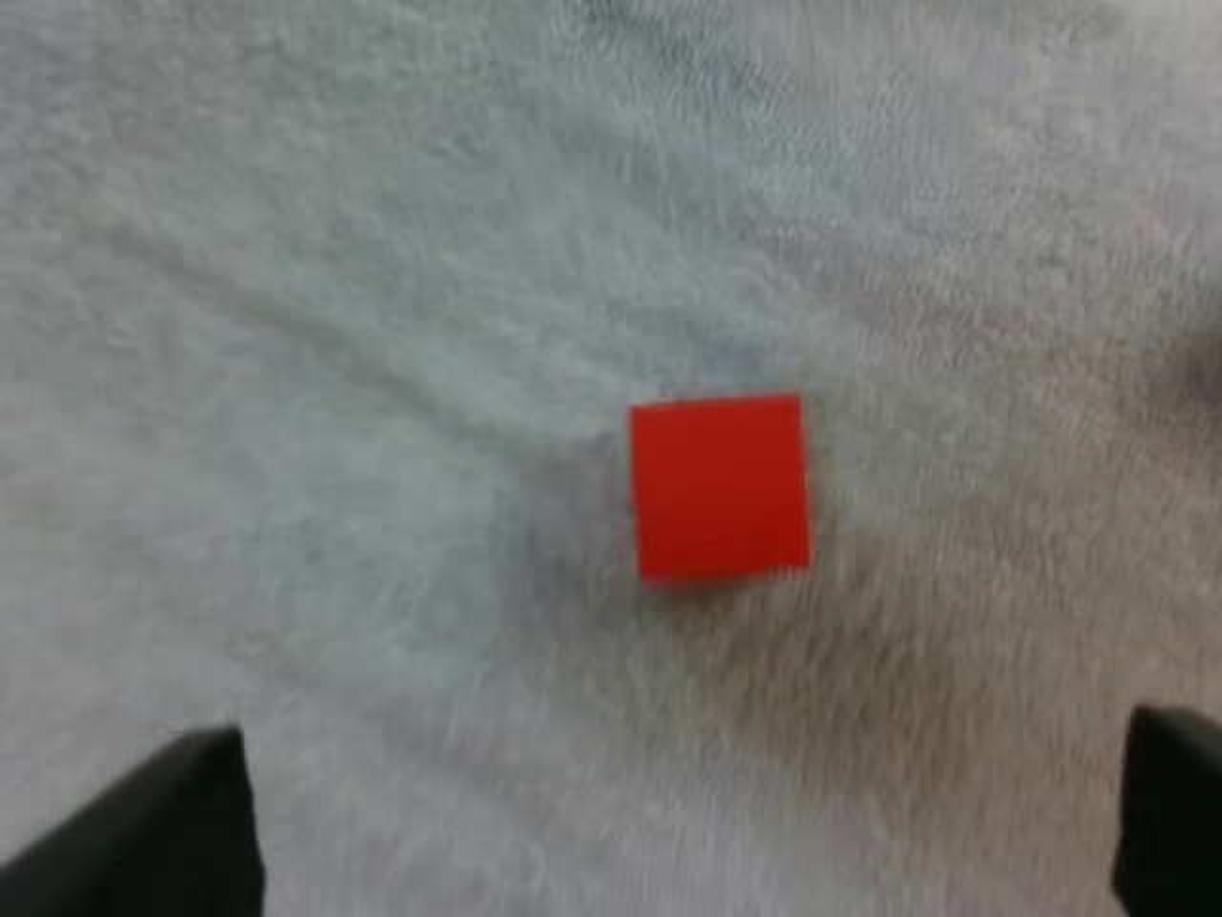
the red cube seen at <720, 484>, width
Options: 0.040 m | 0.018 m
0.040 m
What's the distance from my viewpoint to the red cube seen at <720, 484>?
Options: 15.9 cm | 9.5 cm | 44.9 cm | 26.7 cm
26.7 cm
